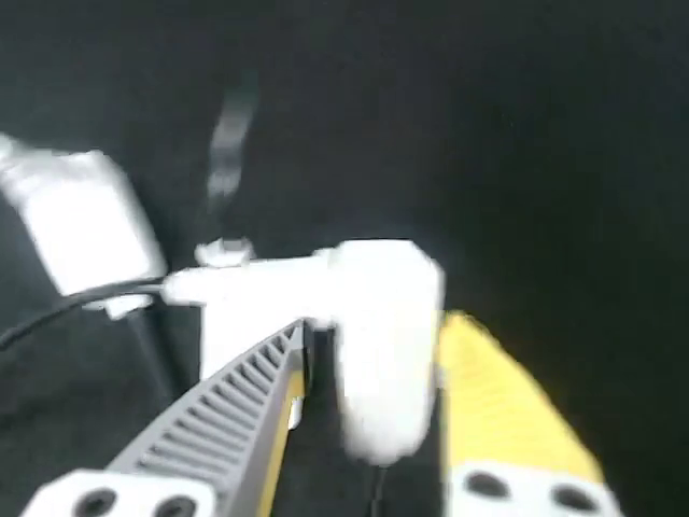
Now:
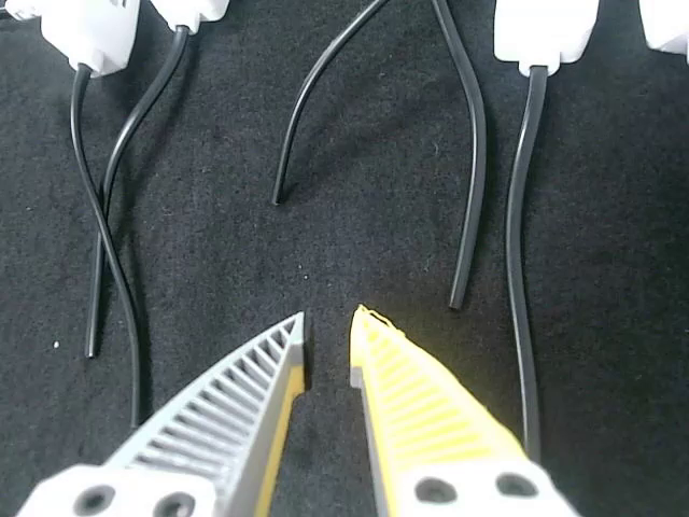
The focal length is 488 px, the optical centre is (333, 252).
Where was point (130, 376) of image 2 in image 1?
out of view
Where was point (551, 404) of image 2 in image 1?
out of view
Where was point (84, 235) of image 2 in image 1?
out of view
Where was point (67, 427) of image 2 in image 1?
out of view
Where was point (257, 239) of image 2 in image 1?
out of view
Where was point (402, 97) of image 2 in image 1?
hidden
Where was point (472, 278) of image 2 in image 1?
out of view
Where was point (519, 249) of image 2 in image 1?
out of view
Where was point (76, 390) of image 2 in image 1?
out of view
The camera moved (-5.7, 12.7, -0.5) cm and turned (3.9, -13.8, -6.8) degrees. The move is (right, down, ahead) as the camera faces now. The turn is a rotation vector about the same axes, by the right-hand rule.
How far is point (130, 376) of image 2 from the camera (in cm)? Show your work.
Same point in image 1: out of view, so can't triangulate
Depth ≈ 16.6 cm
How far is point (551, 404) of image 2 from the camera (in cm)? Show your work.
Same point in image 1: out of view, so can't triangulate
Depth ≈ 13.9 cm
